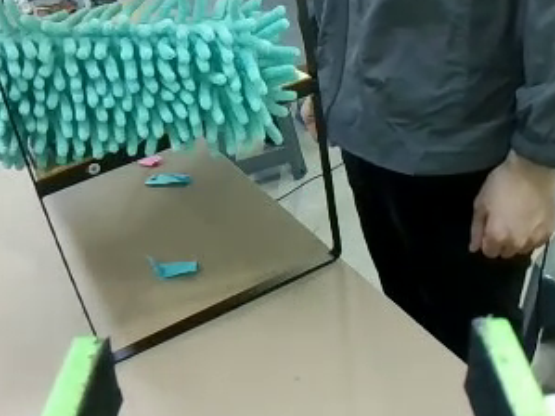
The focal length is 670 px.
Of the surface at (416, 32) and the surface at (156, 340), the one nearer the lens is the surface at (156, 340).
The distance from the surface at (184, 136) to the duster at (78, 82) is 7.8 centimeters.
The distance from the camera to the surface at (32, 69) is 38.2 centimeters.
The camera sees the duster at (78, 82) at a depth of 39.3 centimeters.
